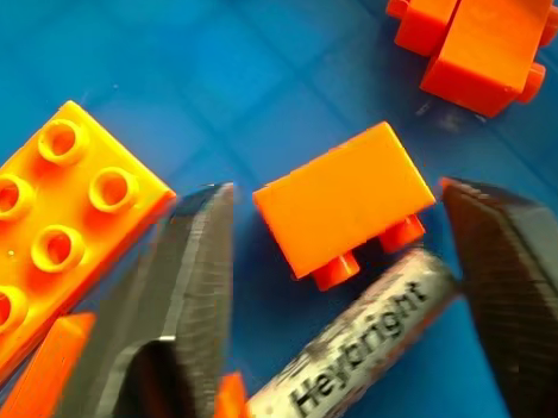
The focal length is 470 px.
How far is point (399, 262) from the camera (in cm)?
9.8
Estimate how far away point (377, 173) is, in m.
0.096
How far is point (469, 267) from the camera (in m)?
0.089
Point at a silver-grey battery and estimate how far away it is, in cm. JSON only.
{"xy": [356, 350], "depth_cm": 8.9}
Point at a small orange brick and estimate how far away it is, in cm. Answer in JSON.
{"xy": [344, 195], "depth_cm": 9.6}
